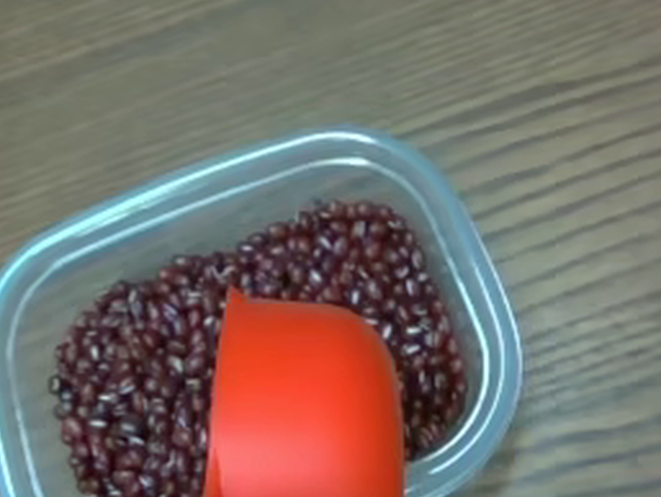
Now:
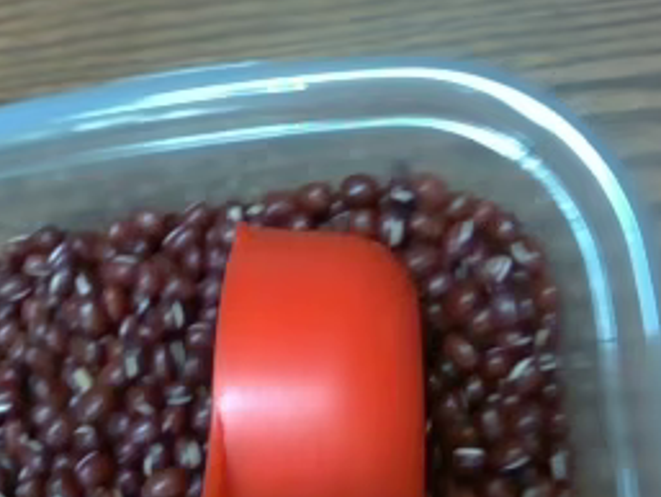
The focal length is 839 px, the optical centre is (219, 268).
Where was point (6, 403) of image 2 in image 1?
[129, 384]
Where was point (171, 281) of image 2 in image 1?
[212, 297]
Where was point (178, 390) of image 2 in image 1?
hidden
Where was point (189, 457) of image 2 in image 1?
hidden
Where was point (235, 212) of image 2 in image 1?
[233, 241]
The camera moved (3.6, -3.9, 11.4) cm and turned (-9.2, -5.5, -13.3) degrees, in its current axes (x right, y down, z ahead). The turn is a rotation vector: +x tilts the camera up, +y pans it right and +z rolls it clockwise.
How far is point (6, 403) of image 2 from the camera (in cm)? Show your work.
In image 1: (129, 384)
Lens distortion: small
With the camera's turn undone = (129, 384) rotated by (9.2, 5.5, 13.3) degrees = (201, 235)
Shift in x = 201 - 6 = 195 px
Pixels from centre = 201 - 219 = -18 px
Depth = (focal length * move right - pixels from centre * move ahead) / shift = (839 * 3.6 - (-18) * 11.4) / 195 = (3020.4 - (-205.2)) / 195 = 3225.6 / 195 = 16.5 cm
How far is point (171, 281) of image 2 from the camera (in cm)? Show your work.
In image 1: (212, 297)
Lens distortion: small
With the camera's turn undone = (212, 297) rotated by (9.2, 5.5, 13.3) degrees = (302, 170)
Shift in x = 302 - 171 = 131 px
Pixels from centre = 302 - 219 = 83 px
Depth = (focal length * move right - pixels from centre * move ahead) / shift = (839 * 3.6 - 83 * 11.4) / 131 = (3020.4 - 946.2) / 131 = 2074.2 / 131 = 15.8 cm
